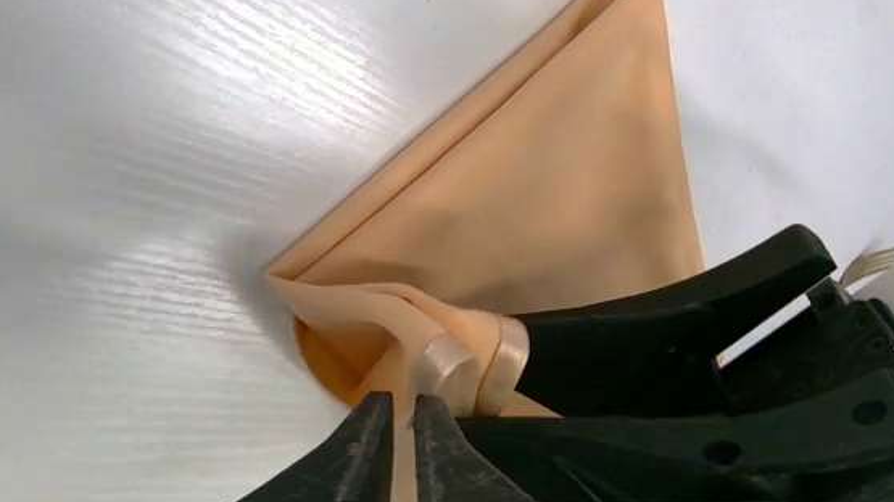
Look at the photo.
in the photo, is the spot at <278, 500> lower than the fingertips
Yes.

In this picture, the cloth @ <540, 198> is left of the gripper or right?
Right, as far as I can tell.

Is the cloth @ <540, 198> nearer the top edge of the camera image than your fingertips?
Yes.

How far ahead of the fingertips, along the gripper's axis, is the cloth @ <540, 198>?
I'd say 113 millimeters.

